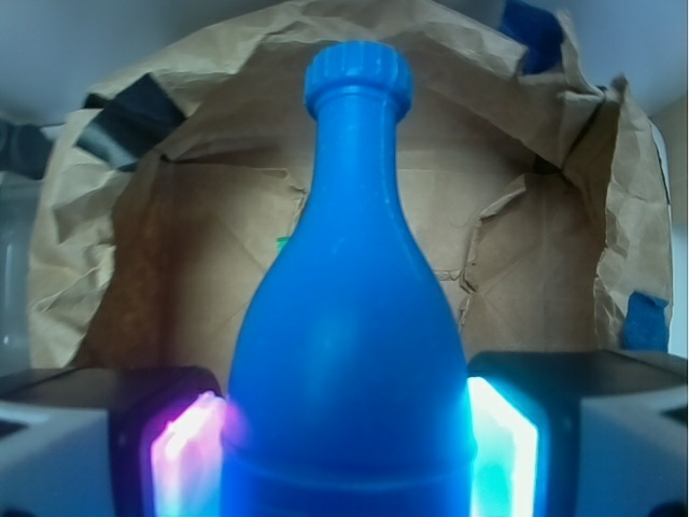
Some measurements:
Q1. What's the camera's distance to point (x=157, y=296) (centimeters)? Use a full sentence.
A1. Measured from the camera, point (x=157, y=296) is 23.2 centimeters away.

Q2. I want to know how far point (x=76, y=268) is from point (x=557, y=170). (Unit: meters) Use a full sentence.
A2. In the real scene, point (x=76, y=268) and point (x=557, y=170) are separated by 0.246 meters, point to point.

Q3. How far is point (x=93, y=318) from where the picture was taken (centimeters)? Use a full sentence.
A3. The range from the camera to point (x=93, y=318) is 13.2 centimeters.

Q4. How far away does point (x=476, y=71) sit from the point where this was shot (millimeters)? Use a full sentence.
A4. Looking through the camera, point (x=476, y=71) is about 150 millimeters away.

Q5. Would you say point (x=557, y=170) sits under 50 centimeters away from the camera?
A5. yes

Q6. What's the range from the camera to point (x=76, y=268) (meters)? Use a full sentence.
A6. In camera coordinates, point (x=76, y=268) has a depth of 0.136 meters.

